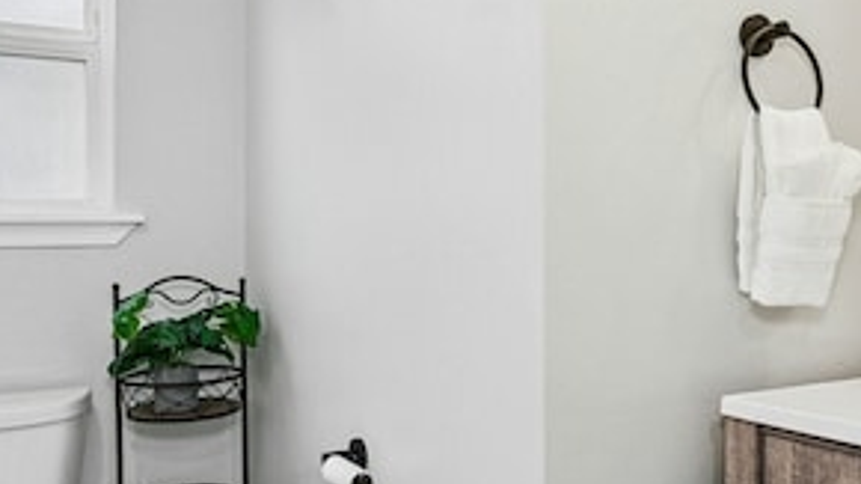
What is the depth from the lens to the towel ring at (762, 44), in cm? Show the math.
Edges: (756, 13), (756, 112)
Physical size across the view ~ 16.8 cm
Size in the image = 112 - 13 = 99 px
Focal length ~ 880 px
Distance = focal length * physical size / size in the image = 880 * 16.8 / 99 = 149.3 cm
